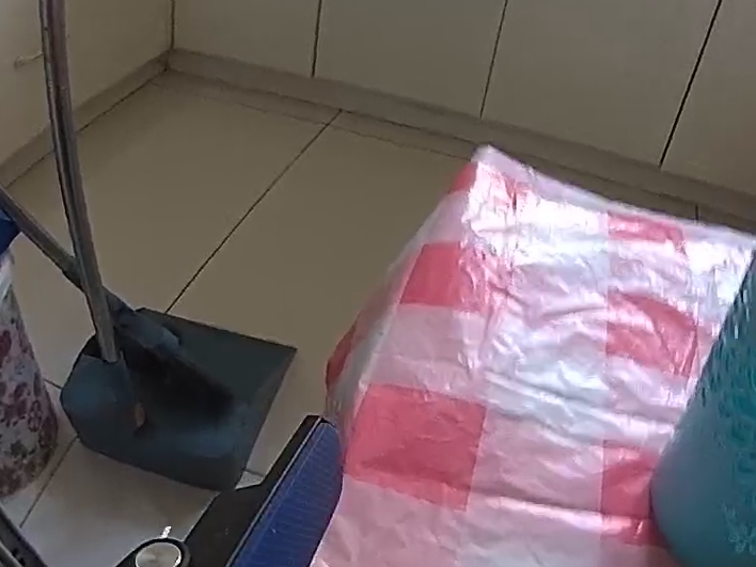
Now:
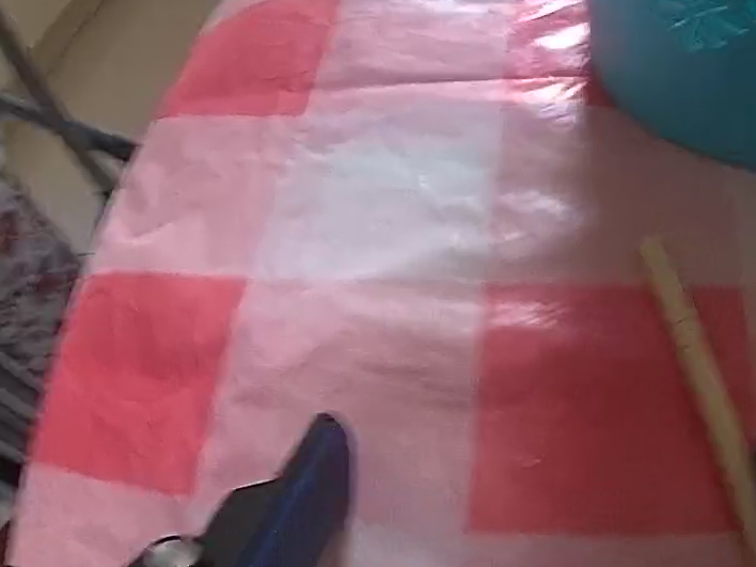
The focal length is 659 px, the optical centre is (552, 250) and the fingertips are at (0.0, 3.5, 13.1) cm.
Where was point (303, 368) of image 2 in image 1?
out of view
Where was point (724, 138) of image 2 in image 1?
out of view
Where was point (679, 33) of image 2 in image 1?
[730, 538]
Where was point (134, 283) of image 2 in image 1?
out of view
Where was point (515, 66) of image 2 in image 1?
[606, 505]
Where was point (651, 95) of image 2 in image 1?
[696, 554]
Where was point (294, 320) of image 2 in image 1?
out of view
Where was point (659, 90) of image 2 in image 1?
[702, 554]
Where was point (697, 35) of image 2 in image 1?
[744, 546]
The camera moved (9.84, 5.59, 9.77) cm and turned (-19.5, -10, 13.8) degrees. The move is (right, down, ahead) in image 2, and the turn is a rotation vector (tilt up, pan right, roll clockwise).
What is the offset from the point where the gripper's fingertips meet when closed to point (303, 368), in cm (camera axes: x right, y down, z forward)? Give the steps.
Same point in image 1: out of view, so can't triangulate
Depth: about 13.3 cm
Right of the camera: about -5.3 cm
Down from the camera: about 2.5 cm
Offset = (right, down, depth) - fingertips = (-5.3, 2.5, 13.3) - (0.0, 3.5, 13.1) = (-5.3, -1.0, 0.2) cm
Between the fingers? no
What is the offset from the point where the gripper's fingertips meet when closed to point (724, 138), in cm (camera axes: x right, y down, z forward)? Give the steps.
Same point in image 1: out of view, so can't triangulate
Depth: about 15.7 cm
Right of the camera: about 4.2 cm
Down from the camera: about -2.8 cm
Offset = (right, down, depth) - fingertips = (4.2, -2.8, 15.7) - (0.0, 3.5, 13.1) = (4.2, -6.3, 2.6) cm
Between the fingers? no
